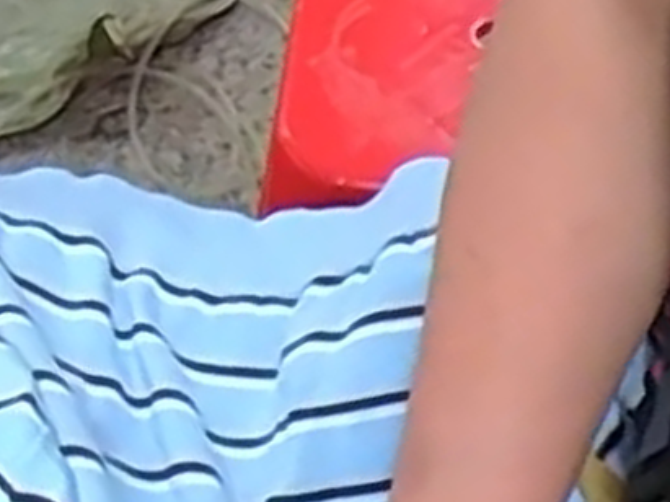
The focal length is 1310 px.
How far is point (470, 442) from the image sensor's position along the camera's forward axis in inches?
13.30

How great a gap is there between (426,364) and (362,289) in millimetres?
200

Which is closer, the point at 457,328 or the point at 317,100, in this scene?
the point at 457,328

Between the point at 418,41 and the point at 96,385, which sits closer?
the point at 96,385

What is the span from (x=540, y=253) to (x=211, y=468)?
24.5 cm

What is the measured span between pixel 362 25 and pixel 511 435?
698 millimetres

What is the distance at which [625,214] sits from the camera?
338mm

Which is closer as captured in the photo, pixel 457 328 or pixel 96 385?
pixel 457 328

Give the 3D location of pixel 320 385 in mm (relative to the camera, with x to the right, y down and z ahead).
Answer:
(-6, 54, 534)

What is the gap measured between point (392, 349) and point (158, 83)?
44.72 inches

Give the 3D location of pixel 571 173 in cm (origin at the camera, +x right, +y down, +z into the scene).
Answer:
(6.0, -2.0, 33.6)

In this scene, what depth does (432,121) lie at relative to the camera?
3.116ft

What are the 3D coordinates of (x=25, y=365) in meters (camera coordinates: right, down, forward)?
(-0.121, 0.045, 0.514)

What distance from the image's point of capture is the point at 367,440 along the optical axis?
52.3 cm

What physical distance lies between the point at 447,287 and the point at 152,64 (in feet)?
4.303

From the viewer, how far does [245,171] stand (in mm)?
1550

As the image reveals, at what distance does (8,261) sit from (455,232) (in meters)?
0.284

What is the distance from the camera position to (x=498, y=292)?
336 mm

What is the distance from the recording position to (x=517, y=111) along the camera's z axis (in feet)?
1.120

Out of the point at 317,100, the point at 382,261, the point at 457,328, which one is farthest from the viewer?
the point at 317,100

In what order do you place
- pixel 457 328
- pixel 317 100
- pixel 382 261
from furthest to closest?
pixel 317 100 → pixel 382 261 → pixel 457 328

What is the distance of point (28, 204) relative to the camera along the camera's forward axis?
61.2 centimetres

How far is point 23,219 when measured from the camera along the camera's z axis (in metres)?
0.600
